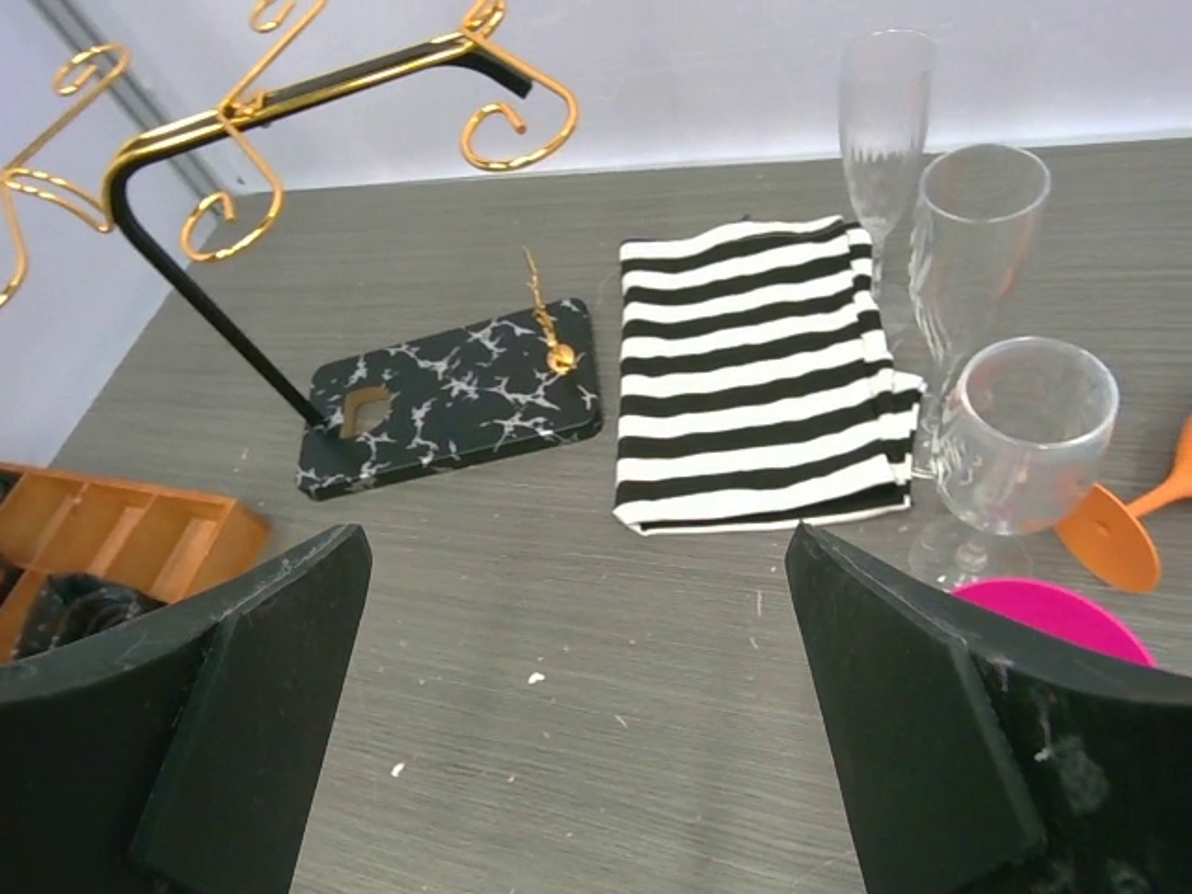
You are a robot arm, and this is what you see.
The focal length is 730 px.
Which one is more in the foreground, the striped cloth or the gold scroll hook at column 226, row 112? Use a full sentence. The striped cloth and the gold scroll hook at column 226, row 112 differ in depth, and the closer of them is the gold scroll hook.
Tell me if the striped cloth is wider than 100 mm. (Y/N) Y
